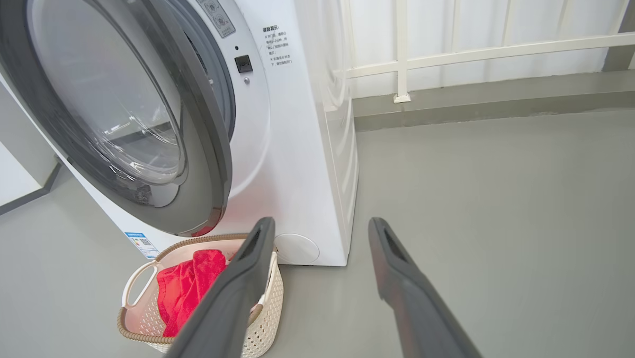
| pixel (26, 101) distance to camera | 437 mm |
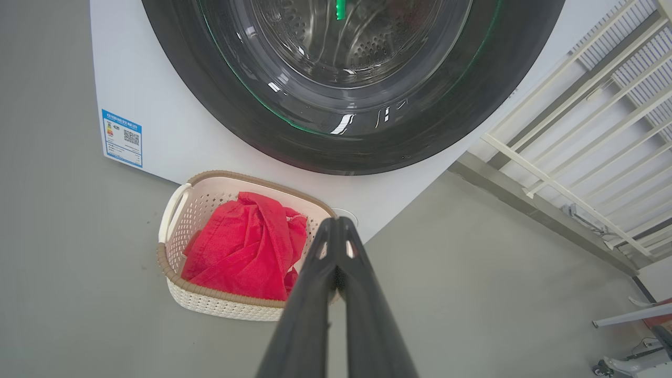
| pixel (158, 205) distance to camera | 502 mm |
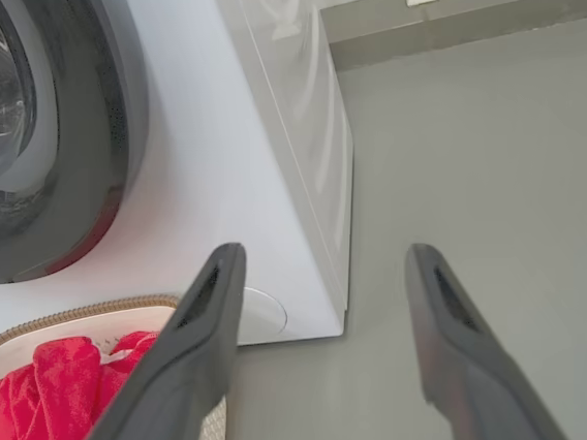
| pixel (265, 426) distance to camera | 568 mm |
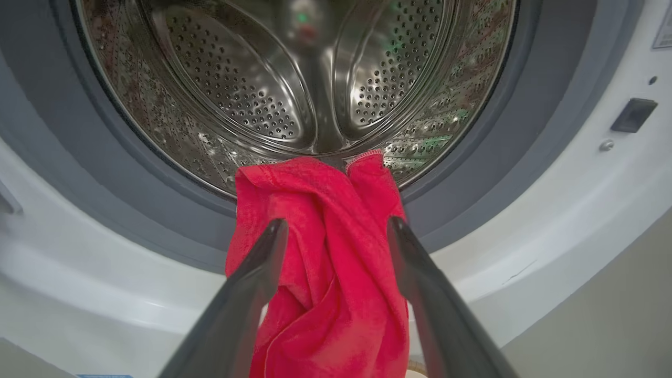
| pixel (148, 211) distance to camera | 206 mm |
